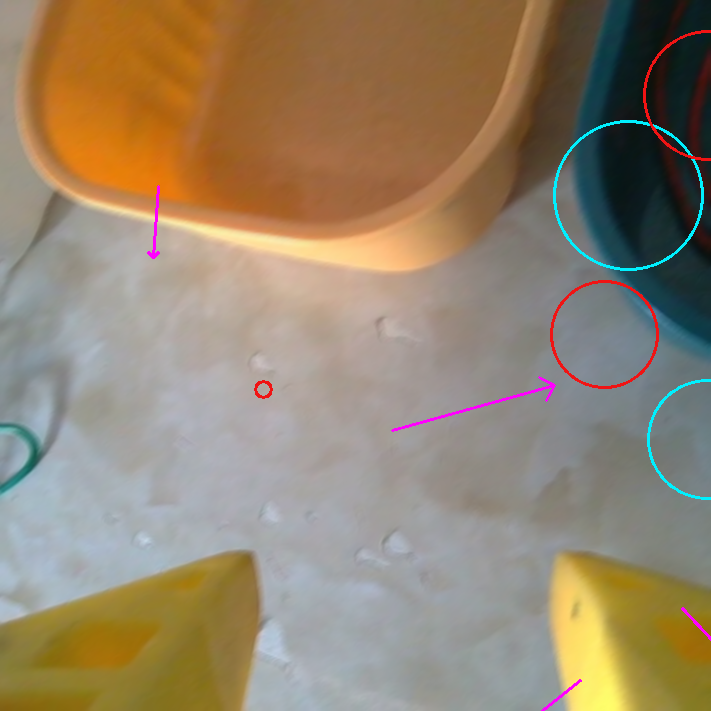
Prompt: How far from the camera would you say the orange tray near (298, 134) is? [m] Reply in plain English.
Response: Depth: 0.225 m.

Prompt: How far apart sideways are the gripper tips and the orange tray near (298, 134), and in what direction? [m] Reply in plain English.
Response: Probably 0.040 m to the left.

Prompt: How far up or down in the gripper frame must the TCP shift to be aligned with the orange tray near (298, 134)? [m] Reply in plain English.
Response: The orange tray near (298, 134) is 0.054 m up.

